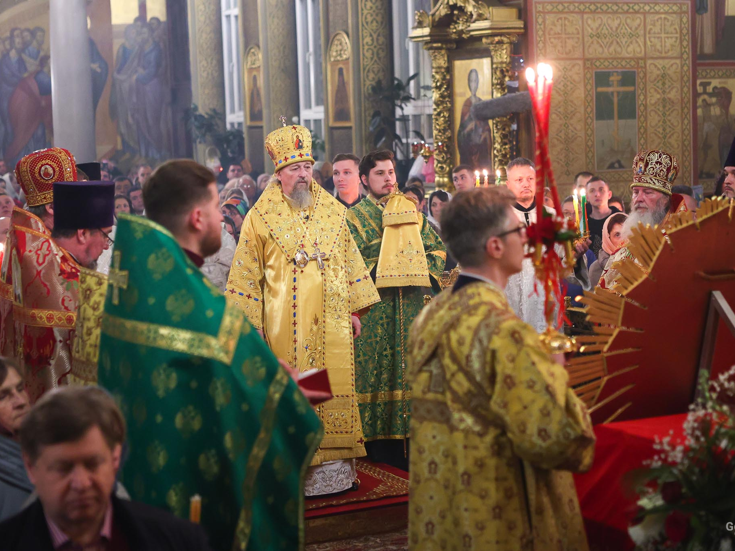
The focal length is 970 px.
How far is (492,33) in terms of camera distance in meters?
9.42

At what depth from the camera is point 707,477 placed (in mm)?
2417

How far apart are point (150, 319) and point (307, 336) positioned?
2285 millimetres

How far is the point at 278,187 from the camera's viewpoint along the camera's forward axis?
516 cm

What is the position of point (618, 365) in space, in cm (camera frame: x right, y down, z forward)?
(77, 28, 299)

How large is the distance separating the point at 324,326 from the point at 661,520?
2801 mm

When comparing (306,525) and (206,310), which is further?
(306,525)

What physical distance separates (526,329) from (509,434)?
10.4 inches

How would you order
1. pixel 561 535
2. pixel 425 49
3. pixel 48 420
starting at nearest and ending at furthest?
1. pixel 48 420
2. pixel 561 535
3. pixel 425 49

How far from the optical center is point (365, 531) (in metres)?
4.75

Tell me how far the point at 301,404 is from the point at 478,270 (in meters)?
0.64

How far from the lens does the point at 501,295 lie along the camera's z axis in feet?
8.39

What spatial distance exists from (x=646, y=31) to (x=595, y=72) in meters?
0.73

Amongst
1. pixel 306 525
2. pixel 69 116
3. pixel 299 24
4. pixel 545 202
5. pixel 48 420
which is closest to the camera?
pixel 48 420

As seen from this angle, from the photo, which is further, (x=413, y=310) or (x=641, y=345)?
(x=413, y=310)

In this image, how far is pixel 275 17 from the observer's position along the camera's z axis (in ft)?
61.2

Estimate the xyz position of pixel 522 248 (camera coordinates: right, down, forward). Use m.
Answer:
(0.42, -0.07, 2.61)

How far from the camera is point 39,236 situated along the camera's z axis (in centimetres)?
409

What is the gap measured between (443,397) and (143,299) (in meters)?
0.90

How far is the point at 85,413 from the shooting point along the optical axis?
83.8 inches

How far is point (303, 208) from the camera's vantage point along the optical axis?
5090 millimetres

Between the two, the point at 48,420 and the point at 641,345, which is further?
the point at 641,345

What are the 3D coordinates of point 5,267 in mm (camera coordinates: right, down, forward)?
(-1579, -35, 4267)
